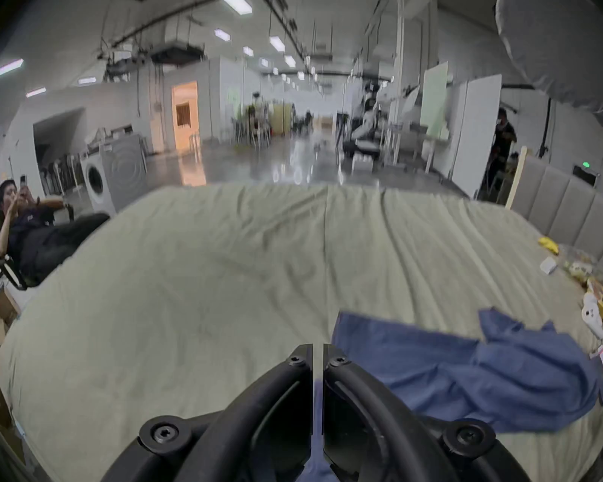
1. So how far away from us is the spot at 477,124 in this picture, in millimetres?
1937
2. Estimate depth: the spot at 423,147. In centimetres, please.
419.5
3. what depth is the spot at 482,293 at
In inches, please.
13.5
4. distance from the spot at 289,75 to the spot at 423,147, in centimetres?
462.5
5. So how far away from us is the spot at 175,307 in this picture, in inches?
13.1
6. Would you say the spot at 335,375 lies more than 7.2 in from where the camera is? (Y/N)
N
